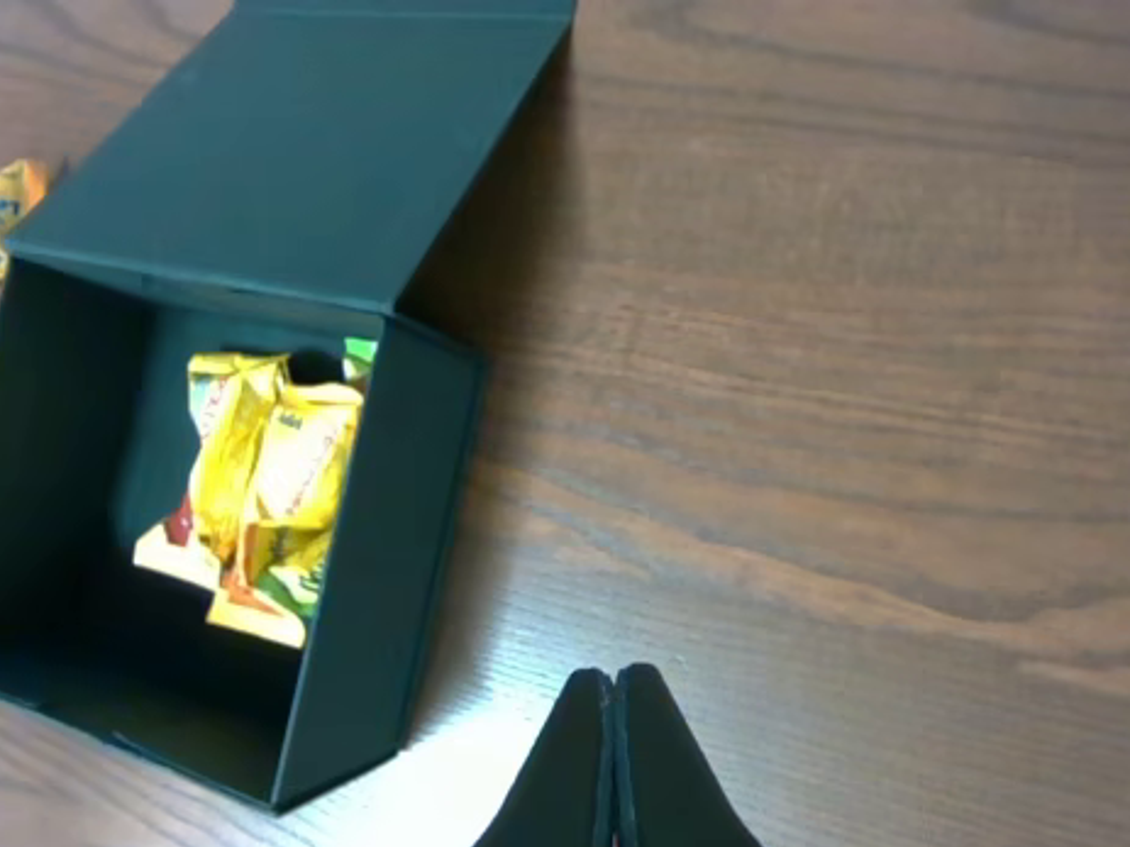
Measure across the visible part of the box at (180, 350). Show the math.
Real size ≈ 21.1 cm
Edges: (0, 309), (473, 418)
Apparent size = sqrt((473 - 0)^2 + (418 - 309)^2) = 485 px
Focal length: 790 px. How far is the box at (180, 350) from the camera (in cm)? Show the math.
Depth = focal length * real size / apparent size = 790 * 21.1 / 485 = 34.4 cm
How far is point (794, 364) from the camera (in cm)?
32.1
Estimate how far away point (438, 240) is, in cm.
29.9
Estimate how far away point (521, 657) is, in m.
0.338
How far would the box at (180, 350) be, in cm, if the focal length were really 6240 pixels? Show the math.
Depth = focal length * real size / apparent size = 6240 * 21.1 / 485 = 271.5 cm
